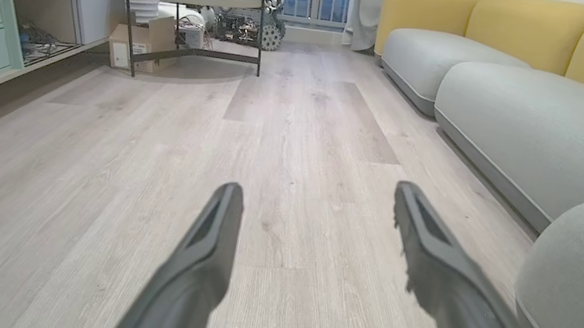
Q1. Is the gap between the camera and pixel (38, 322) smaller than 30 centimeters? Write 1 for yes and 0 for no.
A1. 0

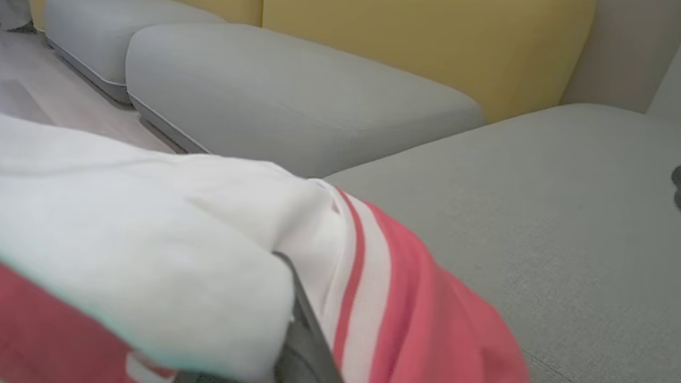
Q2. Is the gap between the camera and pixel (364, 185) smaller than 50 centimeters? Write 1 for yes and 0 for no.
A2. 0

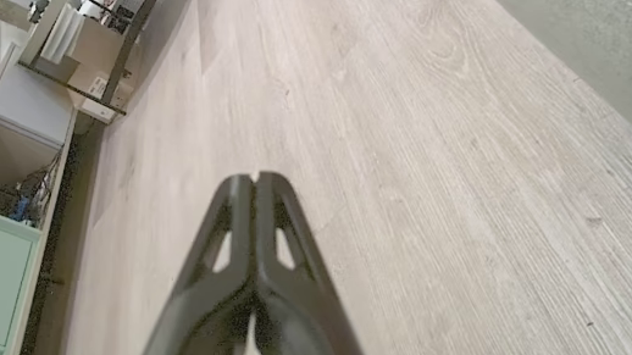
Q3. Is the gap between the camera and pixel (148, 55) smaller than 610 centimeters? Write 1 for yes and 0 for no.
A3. 1

